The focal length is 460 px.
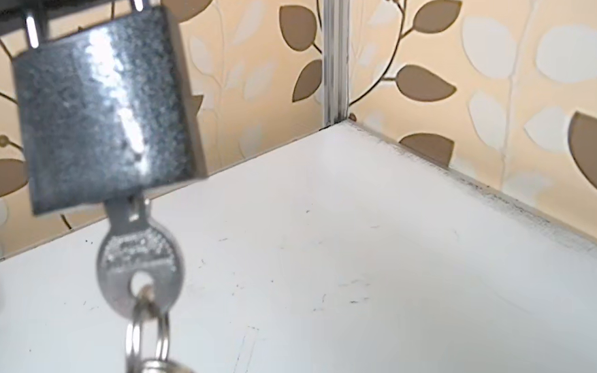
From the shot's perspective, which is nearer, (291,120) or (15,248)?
(15,248)

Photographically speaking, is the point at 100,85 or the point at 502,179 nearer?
the point at 100,85

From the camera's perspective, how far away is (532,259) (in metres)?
0.590

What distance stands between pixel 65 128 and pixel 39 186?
1.1 cm

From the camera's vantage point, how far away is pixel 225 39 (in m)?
0.735

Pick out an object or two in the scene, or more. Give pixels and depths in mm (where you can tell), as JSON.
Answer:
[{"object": "dangling ring", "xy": [148, 336]}, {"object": "table", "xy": [447, 318], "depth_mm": 519}, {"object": "padlock", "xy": [111, 107], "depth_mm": 71}, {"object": "key", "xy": [139, 258]}]

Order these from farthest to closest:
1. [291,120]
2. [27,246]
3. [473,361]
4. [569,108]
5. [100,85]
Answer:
[291,120]
[27,246]
[569,108]
[473,361]
[100,85]

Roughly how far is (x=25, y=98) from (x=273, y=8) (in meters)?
0.748

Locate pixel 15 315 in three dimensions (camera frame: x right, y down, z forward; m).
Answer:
(-0.336, 0.145, 0.497)

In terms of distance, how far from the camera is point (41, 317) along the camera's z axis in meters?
0.496

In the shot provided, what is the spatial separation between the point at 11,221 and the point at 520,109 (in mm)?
724

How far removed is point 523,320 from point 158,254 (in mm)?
508

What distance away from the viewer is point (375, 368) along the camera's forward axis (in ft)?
1.536

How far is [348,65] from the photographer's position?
2.880 feet

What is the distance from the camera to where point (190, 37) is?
2.275ft

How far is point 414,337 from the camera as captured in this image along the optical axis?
0.499 m

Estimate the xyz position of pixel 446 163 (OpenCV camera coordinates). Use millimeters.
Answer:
(218, -37, 781)

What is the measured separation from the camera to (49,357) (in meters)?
0.456
